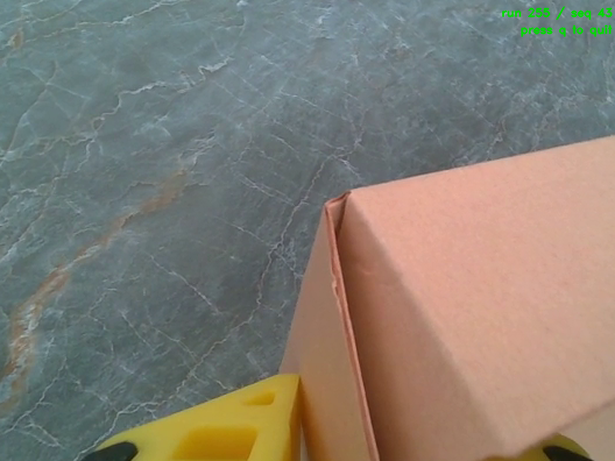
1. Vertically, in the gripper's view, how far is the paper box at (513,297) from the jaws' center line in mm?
up by 38 millimetres
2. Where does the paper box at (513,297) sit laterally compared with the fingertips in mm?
right by 22 millimetres
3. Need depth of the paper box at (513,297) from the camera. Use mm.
59 millimetres
